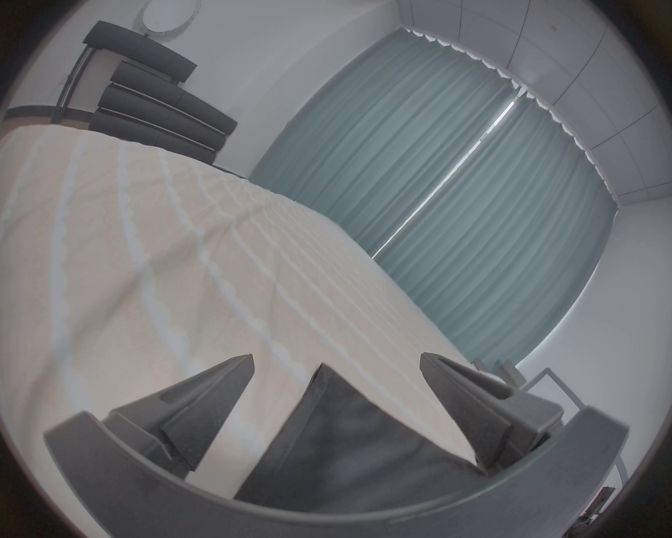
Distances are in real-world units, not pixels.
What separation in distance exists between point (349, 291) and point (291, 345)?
0.245 m

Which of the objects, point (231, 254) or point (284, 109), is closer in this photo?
point (231, 254)

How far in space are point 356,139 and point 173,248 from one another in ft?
5.772

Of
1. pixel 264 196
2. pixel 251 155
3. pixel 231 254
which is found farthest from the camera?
pixel 251 155

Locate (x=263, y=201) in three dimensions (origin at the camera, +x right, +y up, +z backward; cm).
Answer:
(-18.8, 17.7, -44.1)

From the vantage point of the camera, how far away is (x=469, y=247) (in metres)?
1.214

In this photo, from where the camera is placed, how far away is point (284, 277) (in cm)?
26.1

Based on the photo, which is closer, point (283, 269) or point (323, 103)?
point (283, 269)

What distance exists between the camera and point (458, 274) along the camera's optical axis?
1.264 metres

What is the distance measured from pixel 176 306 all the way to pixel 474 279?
1.650 m

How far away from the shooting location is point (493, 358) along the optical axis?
1.219m

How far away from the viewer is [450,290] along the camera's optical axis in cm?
129.5

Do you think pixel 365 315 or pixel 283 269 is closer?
pixel 283 269

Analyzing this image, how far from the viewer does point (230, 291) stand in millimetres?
168

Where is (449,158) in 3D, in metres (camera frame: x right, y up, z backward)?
(0.923, 0.897, -1.179)

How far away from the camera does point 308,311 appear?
9.49 inches

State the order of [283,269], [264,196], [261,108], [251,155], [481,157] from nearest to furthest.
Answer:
[283,269] < [264,196] < [481,157] < [261,108] < [251,155]

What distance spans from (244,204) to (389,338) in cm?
41.4

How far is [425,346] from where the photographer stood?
0.500m

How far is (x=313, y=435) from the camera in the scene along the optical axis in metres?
0.105

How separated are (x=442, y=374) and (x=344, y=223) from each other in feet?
5.124

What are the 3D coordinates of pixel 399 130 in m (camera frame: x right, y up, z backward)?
(0.552, 1.201, -1.286)

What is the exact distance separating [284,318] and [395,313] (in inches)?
17.03
